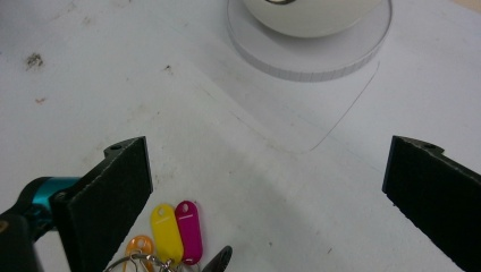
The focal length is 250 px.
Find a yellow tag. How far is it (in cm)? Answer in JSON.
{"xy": [167, 239], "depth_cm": 19.3}
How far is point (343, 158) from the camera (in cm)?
20.9
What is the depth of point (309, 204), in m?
0.198
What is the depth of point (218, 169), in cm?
21.4
